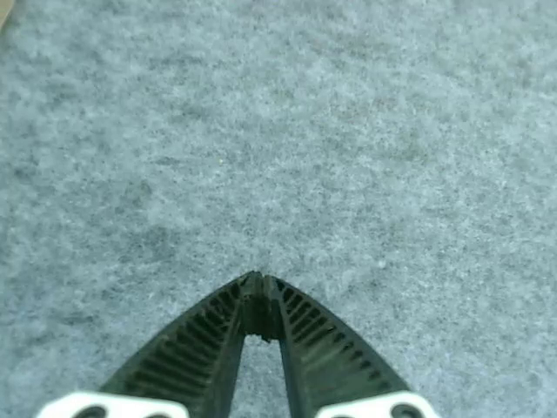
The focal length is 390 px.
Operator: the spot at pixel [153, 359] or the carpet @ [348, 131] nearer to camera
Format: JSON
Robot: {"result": "spot at pixel [153, 359]"}
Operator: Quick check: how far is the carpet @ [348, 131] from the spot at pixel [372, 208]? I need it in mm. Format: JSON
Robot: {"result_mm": 32}
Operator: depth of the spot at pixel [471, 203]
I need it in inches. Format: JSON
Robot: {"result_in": 6.3}
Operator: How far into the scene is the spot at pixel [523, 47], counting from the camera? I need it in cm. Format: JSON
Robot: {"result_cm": 18.1}
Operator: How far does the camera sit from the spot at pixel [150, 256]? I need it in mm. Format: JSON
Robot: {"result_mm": 133}
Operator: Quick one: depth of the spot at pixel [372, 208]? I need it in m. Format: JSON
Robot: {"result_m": 0.152}
